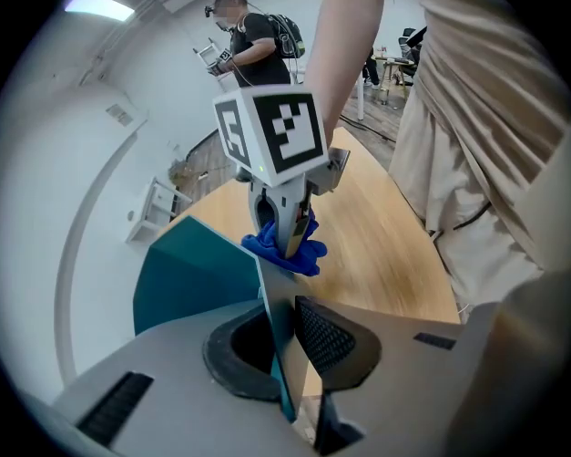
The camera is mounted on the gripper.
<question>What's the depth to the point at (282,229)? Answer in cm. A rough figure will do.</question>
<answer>Depth: 16 cm.</answer>
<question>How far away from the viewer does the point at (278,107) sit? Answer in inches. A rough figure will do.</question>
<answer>That's 3 in.</answer>
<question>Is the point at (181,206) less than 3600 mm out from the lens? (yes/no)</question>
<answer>Yes.</answer>
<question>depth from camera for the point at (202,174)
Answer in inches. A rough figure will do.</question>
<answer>The camera is 90 in from the point at (202,174).</answer>
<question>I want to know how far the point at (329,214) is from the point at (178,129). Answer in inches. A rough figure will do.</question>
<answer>My estimate is 164 in.</answer>
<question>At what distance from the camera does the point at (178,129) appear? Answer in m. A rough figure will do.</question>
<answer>Around 2.44 m.</answer>
